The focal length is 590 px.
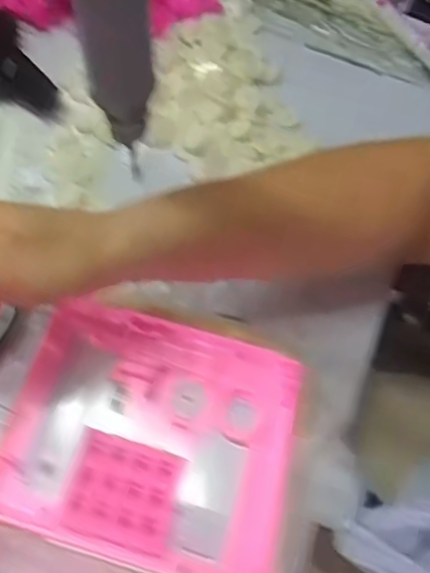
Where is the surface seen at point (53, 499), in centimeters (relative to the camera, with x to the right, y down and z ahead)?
(-9.1, 11.7, 34.9)

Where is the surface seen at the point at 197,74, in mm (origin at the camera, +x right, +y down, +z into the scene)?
(-16, -190, 508)

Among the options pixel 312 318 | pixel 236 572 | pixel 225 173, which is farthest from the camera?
pixel 225 173

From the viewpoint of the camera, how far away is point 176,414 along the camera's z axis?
379 mm

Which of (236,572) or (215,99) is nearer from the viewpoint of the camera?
(236,572)

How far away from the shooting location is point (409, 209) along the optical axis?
0.390 metres

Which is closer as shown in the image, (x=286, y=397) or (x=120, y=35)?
(x=120, y=35)

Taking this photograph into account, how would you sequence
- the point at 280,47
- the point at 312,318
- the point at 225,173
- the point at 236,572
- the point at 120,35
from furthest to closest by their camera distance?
the point at 280,47 → the point at 225,173 → the point at 312,318 → the point at 236,572 → the point at 120,35

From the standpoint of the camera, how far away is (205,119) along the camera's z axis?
1.628 feet

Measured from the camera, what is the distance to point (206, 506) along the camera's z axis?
14.30 inches

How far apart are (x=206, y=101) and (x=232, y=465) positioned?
0.294 metres

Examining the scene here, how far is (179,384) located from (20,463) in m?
0.103

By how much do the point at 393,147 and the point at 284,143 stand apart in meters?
0.135

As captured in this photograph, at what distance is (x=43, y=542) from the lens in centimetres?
33.9

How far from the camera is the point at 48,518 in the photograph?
1.132ft

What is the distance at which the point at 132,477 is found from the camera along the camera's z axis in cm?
36.0

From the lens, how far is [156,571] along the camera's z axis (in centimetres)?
34.4

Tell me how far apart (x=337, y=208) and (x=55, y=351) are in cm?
19.9

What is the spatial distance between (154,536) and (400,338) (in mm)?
458

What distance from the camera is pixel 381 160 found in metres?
0.377

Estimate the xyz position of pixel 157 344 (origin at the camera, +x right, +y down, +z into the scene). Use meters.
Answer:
(-0.038, 0.036, 0.390)

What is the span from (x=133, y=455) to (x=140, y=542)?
45mm
